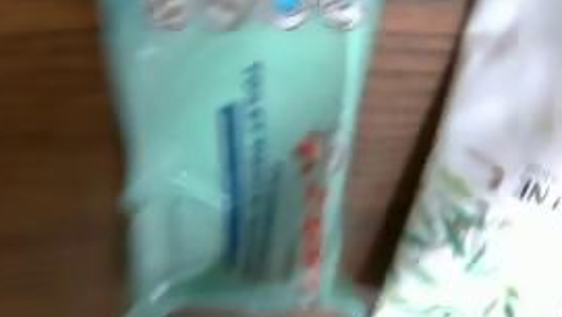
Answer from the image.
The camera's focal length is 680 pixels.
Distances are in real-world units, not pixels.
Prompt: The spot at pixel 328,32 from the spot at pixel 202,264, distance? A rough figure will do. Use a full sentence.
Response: The spot at pixel 328,32 and the spot at pixel 202,264 sit about 0.08 meters from each other.

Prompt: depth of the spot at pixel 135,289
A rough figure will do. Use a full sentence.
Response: The range from the camera to the spot at pixel 135,289 is 0.20 meters.

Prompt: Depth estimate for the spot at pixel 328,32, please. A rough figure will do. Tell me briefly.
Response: The depth of the spot at pixel 328,32 is 0.18 meters.

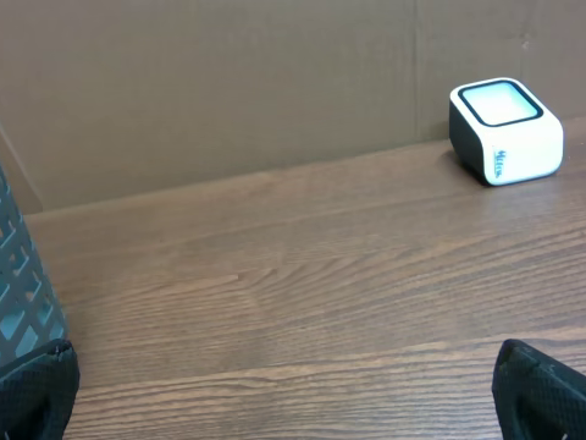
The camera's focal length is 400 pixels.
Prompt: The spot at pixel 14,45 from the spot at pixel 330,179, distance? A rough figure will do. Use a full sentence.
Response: The spot at pixel 14,45 and the spot at pixel 330,179 sit about 0.50 meters from each other.

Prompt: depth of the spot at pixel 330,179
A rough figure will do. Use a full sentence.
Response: The range from the camera to the spot at pixel 330,179 is 0.56 meters.

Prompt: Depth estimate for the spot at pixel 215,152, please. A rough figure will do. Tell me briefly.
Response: The depth of the spot at pixel 215,152 is 0.64 meters.

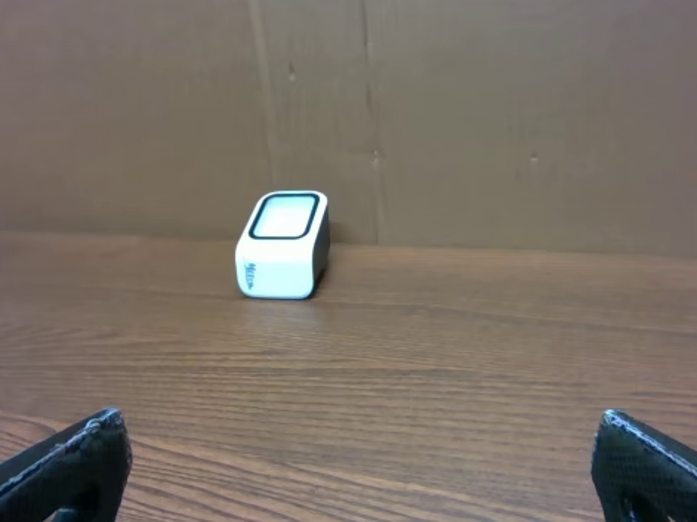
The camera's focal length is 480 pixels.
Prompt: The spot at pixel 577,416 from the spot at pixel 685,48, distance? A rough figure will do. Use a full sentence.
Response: The spot at pixel 577,416 and the spot at pixel 685,48 sit about 0.39 meters from each other.

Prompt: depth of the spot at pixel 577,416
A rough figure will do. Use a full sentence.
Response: The range from the camera to the spot at pixel 577,416 is 0.34 meters.

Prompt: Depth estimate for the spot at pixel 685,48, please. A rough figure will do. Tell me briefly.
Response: The depth of the spot at pixel 685,48 is 0.47 meters.

